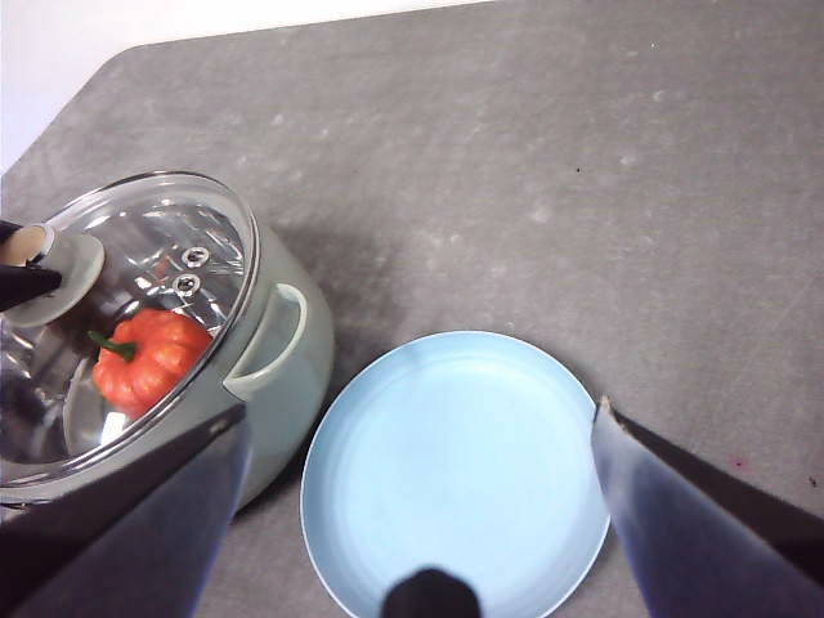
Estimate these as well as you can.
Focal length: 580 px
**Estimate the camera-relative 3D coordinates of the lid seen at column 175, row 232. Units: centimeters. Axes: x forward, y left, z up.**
(44.9, 19.0, 5.8)

